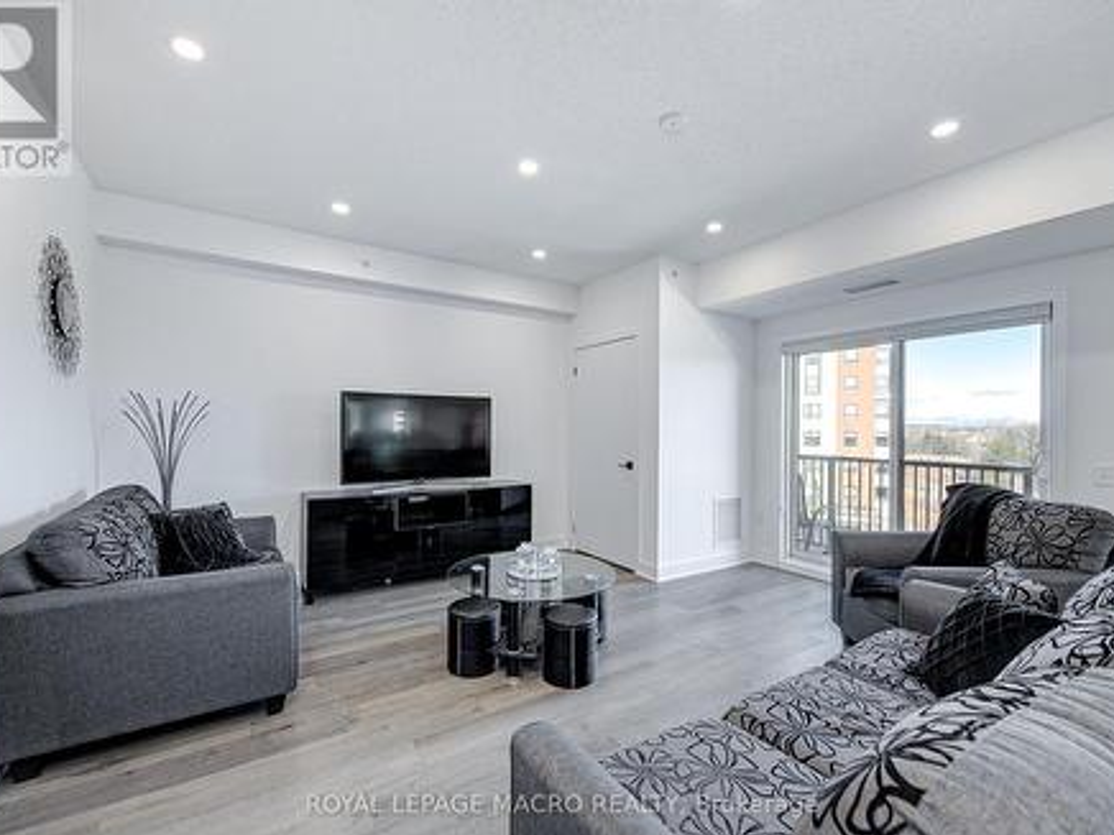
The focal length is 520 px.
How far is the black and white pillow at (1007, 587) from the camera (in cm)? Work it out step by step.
Endpoints: (971, 586), (1058, 609)
Actual span ≈ 28.8 cm
Apparent span = √((1058 − 971)² + (609 − 586)²) = 90 px
Depth = focal length × actual span ÷ apparent span = 520 × 28.8 ÷ 90 = 166.4 cm
